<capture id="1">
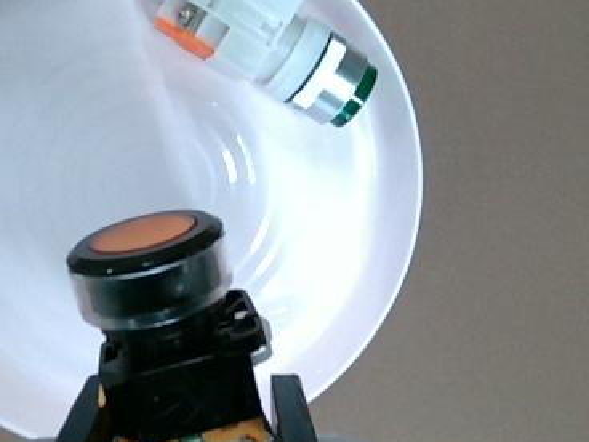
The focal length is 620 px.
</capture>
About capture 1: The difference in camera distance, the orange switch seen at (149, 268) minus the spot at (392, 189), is -0.10 meters.
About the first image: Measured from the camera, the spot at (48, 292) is 0.21 meters away.
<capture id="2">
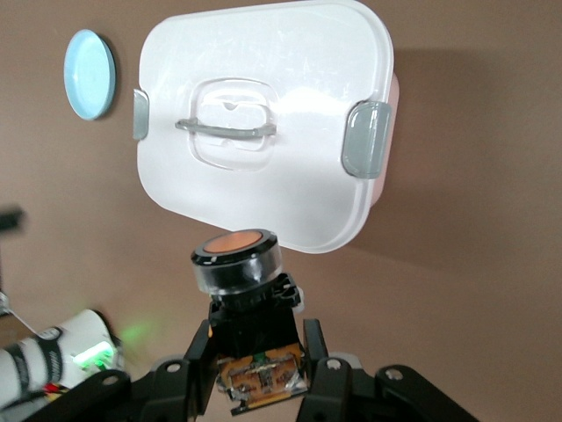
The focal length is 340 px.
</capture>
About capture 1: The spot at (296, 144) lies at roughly 0.22 meters from the camera.
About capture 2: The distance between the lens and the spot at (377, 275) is 0.47 meters.
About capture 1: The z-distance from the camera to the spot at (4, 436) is 0.22 meters.
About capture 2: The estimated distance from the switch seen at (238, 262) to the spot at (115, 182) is 0.75 meters.
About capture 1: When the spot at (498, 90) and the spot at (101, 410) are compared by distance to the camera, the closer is the spot at (101, 410).
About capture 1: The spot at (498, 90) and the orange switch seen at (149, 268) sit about 0.16 meters from each other.
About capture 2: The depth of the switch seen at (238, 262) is 0.12 meters.
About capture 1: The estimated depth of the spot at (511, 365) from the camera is 0.26 meters.
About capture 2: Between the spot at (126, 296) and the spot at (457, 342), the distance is 0.71 meters.
